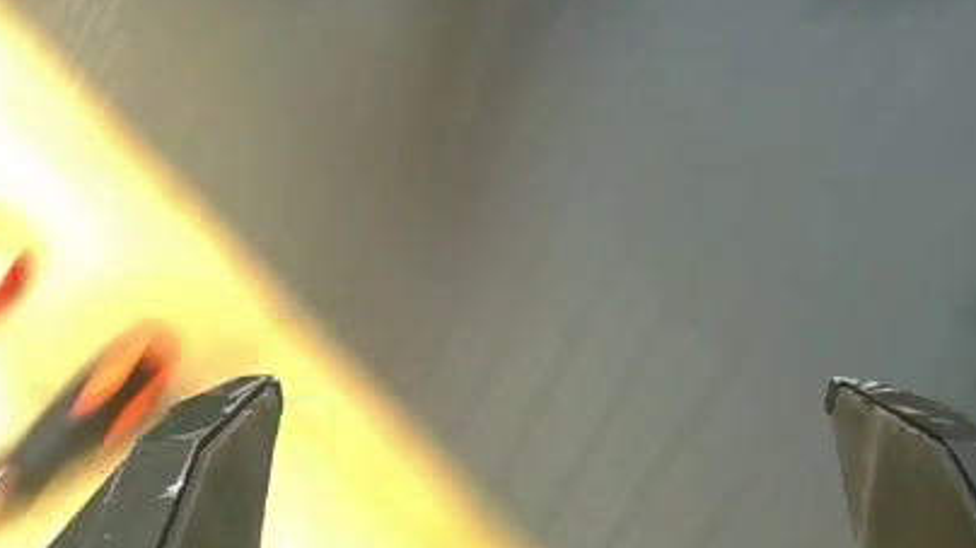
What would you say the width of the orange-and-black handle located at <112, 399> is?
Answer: 0.028 m.
